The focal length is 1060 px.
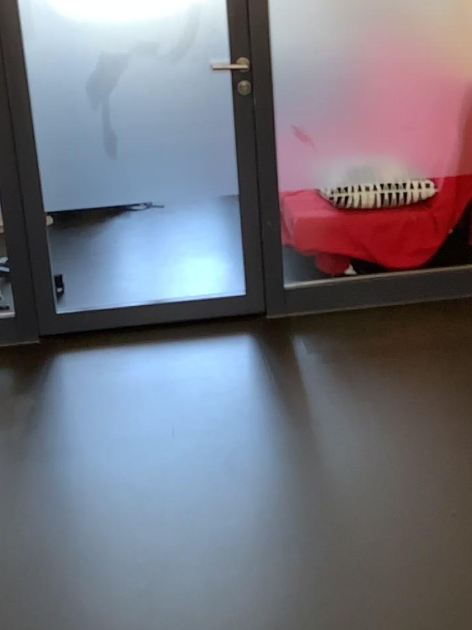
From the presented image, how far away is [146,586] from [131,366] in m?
1.32

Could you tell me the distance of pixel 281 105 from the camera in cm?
399

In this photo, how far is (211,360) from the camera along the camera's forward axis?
388 cm

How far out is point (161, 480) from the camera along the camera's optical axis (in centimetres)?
313

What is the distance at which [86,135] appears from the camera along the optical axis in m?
3.97

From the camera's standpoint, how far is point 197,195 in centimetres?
411

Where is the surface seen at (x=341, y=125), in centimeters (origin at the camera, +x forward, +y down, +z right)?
(405, -73, 41)

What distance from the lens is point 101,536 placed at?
9.49 feet

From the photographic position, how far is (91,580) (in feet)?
8.89

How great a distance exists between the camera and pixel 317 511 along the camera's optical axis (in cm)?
292

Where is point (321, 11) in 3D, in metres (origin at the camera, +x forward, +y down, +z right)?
(3.86, -1.13, 0.32)

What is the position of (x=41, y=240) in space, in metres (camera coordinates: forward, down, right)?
(4.13, -0.29, -0.75)

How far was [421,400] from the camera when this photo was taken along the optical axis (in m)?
3.48
